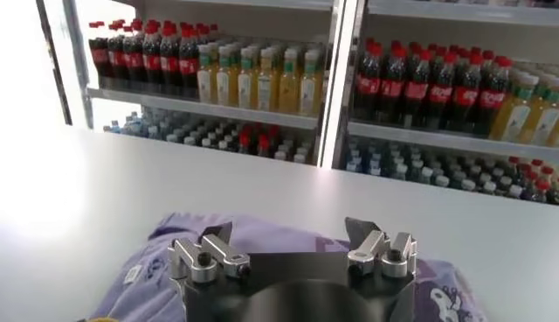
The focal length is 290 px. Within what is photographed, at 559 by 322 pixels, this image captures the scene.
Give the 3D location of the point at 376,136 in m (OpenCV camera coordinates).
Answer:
(0.302, -0.091, 0.931)

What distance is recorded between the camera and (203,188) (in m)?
0.378

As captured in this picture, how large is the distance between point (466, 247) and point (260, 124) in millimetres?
963

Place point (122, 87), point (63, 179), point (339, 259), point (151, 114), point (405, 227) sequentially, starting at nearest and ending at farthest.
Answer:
1. point (339, 259)
2. point (405, 227)
3. point (63, 179)
4. point (122, 87)
5. point (151, 114)

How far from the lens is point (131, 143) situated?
486mm

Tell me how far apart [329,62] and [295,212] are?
22.45 inches

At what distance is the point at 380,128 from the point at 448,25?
20.97 inches

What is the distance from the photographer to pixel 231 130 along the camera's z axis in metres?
1.235

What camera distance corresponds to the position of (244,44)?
107.8cm

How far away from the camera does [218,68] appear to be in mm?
1003

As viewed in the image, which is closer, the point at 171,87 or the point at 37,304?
the point at 37,304

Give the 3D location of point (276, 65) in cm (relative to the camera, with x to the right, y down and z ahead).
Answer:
(-2.2, -33.3, 97.5)

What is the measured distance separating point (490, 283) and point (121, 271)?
32.9 cm

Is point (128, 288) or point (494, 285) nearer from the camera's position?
point (128, 288)

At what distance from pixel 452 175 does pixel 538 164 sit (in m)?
0.315

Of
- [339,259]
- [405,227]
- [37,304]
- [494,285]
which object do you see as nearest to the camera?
[339,259]

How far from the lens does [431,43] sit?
1107 millimetres

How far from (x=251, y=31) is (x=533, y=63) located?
1.091m

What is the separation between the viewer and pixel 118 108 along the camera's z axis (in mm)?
1337

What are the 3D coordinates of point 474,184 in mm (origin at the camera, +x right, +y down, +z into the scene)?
(630, 65, 945)

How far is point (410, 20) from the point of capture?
1088mm

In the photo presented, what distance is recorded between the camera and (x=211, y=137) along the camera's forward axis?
1.152 m
